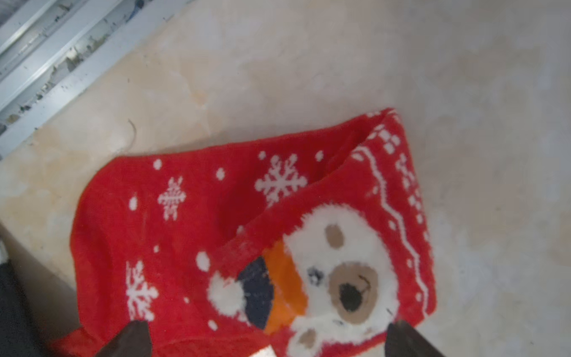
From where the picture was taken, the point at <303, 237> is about 10 cm away.
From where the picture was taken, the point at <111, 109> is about 12 cm away.
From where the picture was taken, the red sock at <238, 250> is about 10 cm away.
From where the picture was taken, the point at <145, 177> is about 12 cm away.
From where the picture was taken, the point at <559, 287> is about 15 cm away.
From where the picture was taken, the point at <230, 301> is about 10 cm away.
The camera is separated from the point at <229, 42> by 12 cm.
